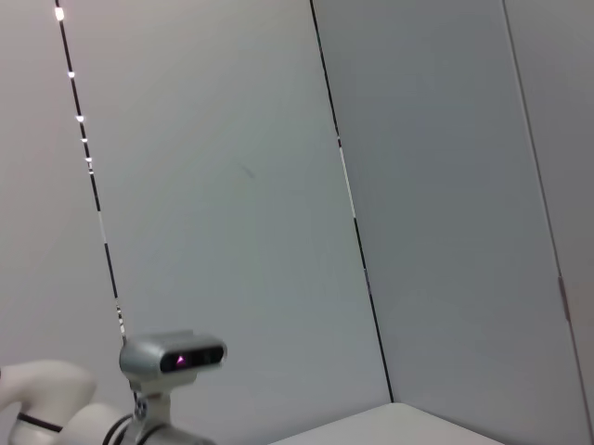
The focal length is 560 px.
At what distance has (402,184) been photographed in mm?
821

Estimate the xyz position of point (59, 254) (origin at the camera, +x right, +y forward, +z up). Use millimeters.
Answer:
(-342, 796, -43)

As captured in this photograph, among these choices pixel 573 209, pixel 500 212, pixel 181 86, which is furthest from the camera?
pixel 181 86

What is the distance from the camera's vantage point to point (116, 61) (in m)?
0.842

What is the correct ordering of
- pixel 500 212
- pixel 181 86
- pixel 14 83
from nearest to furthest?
pixel 500 212 → pixel 14 83 → pixel 181 86

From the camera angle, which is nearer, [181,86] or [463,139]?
[463,139]

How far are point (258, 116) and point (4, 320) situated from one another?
1.556 feet

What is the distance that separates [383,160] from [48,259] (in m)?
0.503

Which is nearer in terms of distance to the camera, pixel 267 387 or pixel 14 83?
pixel 14 83

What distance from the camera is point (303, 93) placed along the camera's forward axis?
0.946 metres

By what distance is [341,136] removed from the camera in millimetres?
956

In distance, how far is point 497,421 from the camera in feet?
2.392

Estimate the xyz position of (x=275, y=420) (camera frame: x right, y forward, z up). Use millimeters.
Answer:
(-44, 892, -311)

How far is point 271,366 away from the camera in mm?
894

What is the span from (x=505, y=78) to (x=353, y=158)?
1.149 feet

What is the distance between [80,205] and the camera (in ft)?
2.658

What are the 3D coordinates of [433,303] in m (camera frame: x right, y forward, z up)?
(0.187, 0.805, -0.114)

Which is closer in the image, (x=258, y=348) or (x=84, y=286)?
(x=84, y=286)

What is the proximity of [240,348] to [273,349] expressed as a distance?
5.3cm

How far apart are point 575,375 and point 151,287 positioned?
569mm

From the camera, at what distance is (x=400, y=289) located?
0.877 metres

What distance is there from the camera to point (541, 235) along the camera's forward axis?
2.002 ft

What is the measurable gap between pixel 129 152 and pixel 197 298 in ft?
0.791
